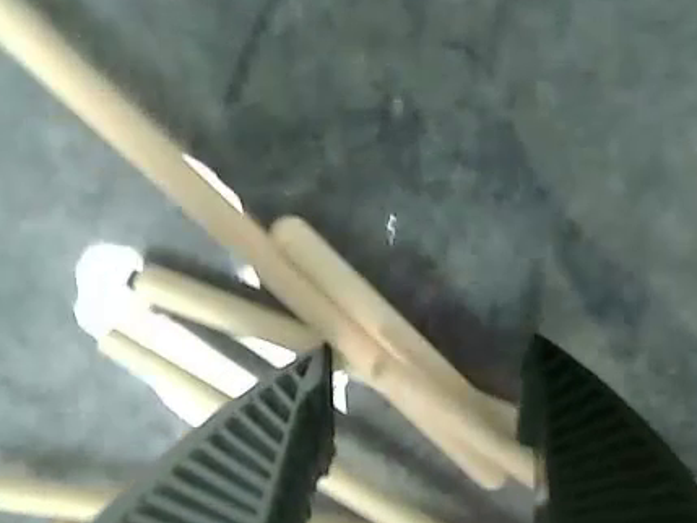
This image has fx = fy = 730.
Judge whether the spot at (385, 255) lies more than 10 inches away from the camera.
no
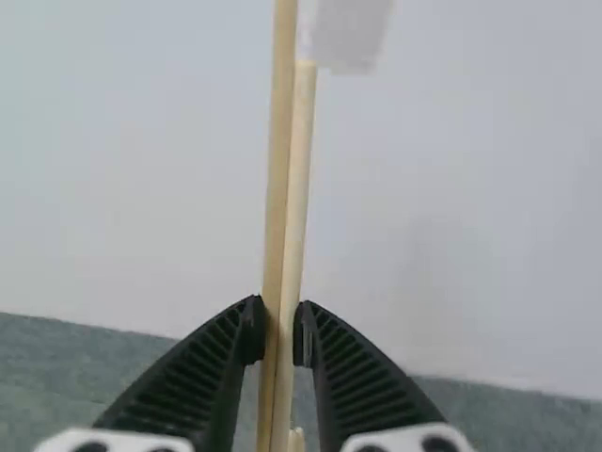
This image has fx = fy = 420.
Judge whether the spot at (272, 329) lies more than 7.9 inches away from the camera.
no
